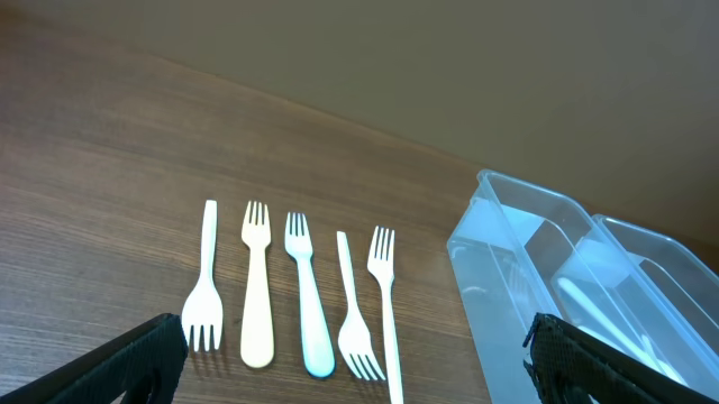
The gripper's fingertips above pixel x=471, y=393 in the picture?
yes
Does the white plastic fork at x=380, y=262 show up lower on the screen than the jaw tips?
no
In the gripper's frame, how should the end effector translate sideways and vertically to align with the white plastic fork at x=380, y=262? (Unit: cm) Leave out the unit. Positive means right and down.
(+1.9, +13.8)
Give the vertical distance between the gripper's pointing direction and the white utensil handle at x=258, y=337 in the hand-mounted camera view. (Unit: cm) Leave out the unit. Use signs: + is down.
+12.4
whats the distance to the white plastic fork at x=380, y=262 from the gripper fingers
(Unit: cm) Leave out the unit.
26.6
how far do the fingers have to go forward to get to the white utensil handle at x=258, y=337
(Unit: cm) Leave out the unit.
11.6
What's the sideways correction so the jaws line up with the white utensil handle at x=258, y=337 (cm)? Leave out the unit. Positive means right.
-7.1
